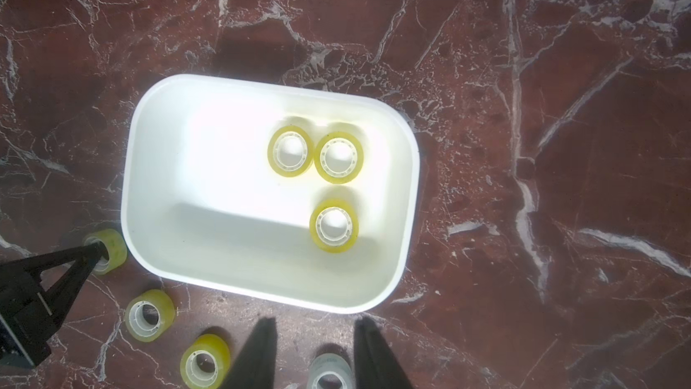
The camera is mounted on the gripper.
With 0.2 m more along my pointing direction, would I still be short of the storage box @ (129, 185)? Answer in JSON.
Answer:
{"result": false}
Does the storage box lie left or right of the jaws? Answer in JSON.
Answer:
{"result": "left"}
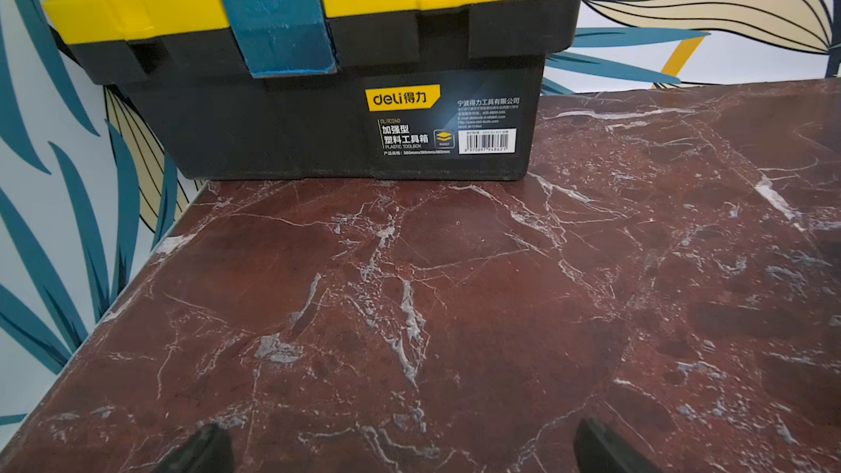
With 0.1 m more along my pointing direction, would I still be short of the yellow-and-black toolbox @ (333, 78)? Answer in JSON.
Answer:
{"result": true}
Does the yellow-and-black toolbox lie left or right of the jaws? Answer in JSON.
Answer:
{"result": "left"}
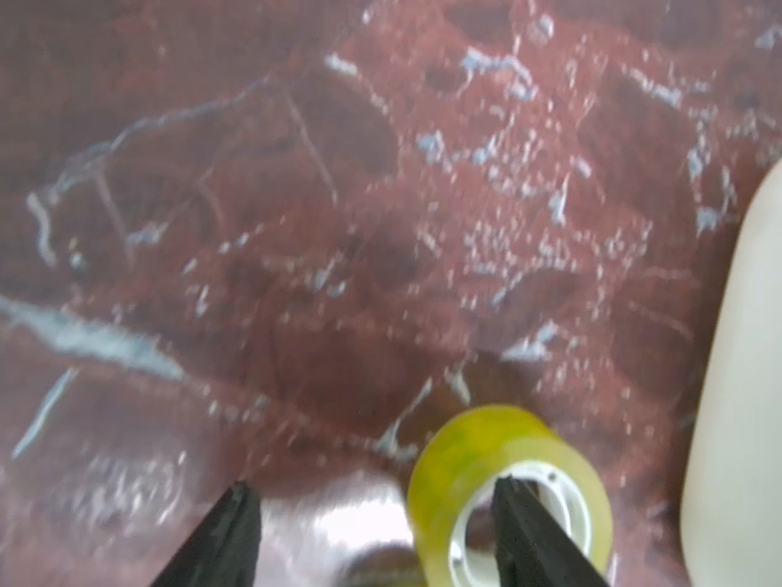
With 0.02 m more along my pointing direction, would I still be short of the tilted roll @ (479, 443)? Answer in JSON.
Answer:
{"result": false}
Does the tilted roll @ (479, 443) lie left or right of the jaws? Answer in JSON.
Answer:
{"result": "right"}
